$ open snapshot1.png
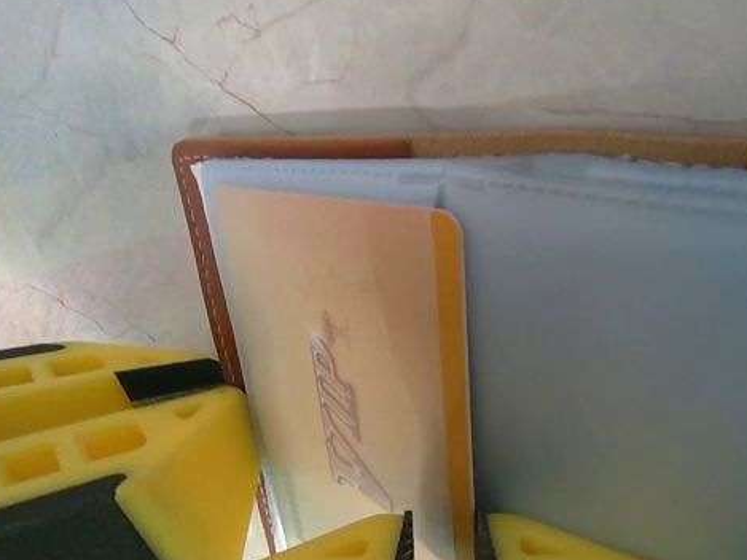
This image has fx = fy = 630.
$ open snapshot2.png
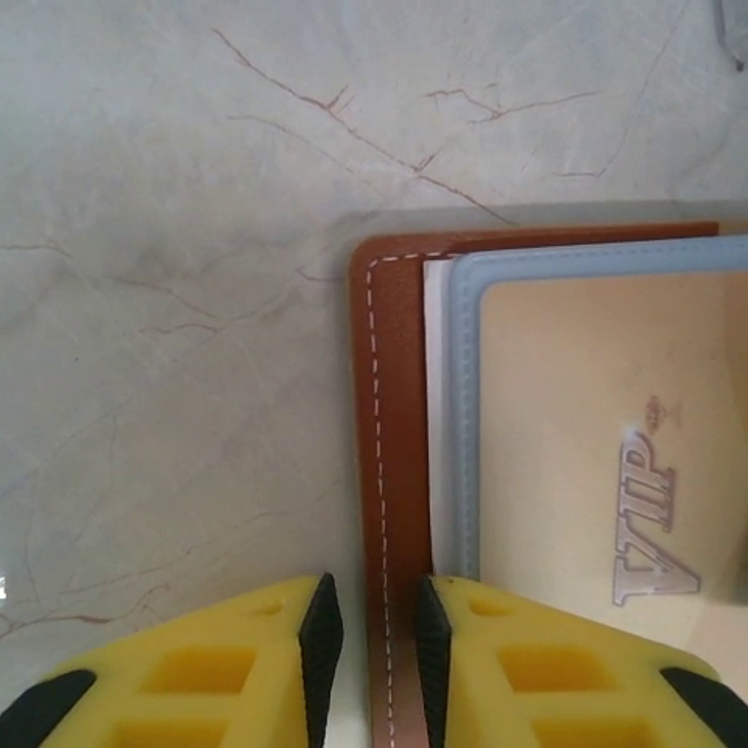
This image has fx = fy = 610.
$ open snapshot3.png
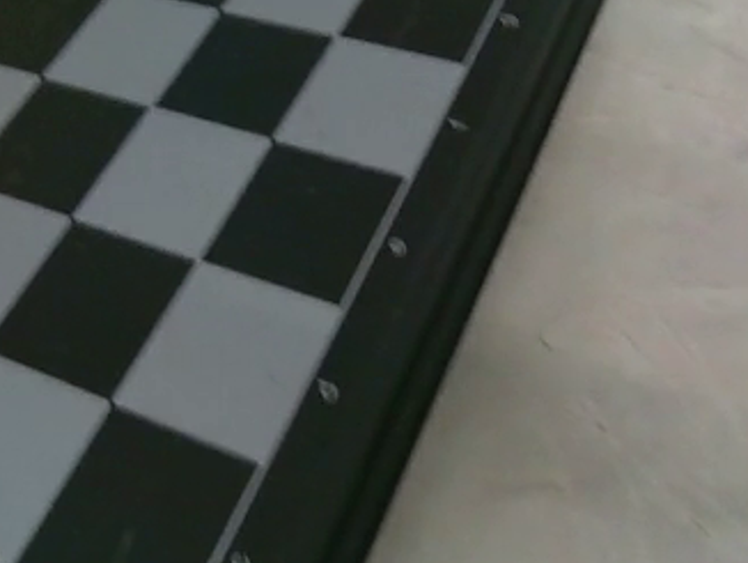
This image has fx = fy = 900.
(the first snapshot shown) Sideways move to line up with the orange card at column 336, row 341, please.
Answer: left: 16 millimeters
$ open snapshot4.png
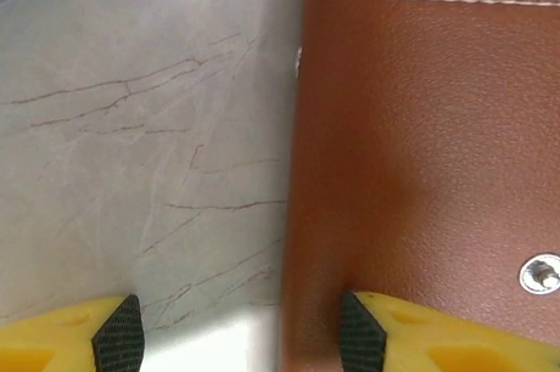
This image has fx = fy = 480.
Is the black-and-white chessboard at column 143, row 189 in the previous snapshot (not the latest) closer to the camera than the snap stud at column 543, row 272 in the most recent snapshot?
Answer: no
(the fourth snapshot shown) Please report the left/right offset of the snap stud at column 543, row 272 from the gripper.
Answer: right: 58 millimeters
